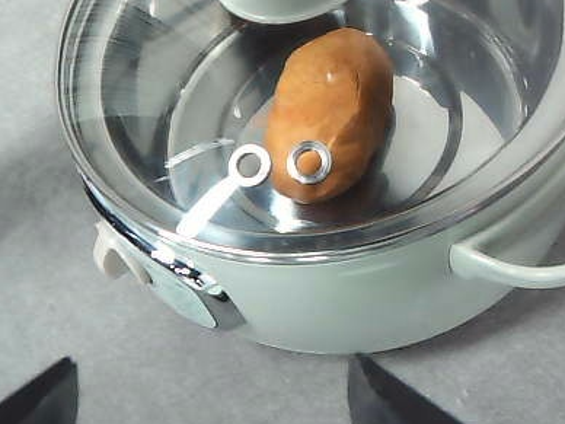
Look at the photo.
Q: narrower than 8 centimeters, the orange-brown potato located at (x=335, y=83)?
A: yes
